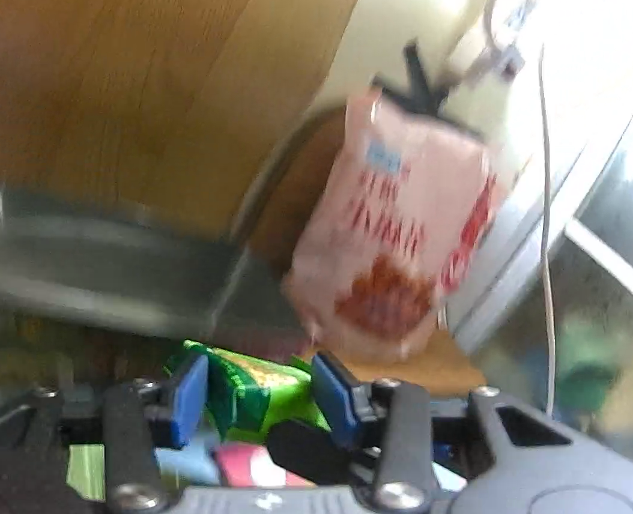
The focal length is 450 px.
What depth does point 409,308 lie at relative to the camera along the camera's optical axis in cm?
44.3

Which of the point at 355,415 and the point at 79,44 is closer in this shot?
the point at 355,415

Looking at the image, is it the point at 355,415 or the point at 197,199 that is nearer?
the point at 355,415

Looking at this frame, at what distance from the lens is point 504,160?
1.943ft

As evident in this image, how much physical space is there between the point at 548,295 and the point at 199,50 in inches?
15.30

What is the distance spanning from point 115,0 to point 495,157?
510mm

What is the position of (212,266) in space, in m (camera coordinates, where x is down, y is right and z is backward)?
(0.007, -0.073, -0.311)

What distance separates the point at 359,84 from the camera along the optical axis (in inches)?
16.27

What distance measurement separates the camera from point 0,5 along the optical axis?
8.34 inches

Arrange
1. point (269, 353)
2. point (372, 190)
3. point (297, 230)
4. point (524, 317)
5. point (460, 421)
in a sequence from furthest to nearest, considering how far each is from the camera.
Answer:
1. point (524, 317)
2. point (297, 230)
3. point (372, 190)
4. point (269, 353)
5. point (460, 421)

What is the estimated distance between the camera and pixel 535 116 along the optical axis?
0.573 metres

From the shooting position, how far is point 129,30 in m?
0.270

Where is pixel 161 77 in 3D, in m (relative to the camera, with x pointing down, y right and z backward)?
(-0.136, -0.114, -0.303)

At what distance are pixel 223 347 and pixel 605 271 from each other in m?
0.574

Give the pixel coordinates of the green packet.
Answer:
(257, 387)

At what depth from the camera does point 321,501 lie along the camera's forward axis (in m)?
0.061

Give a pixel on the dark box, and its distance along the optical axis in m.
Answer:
[101,266], 0.241 m

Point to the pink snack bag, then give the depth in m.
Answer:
(390, 236), 0.408 m

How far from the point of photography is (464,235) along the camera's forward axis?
45.2 cm

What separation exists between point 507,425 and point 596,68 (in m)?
0.691
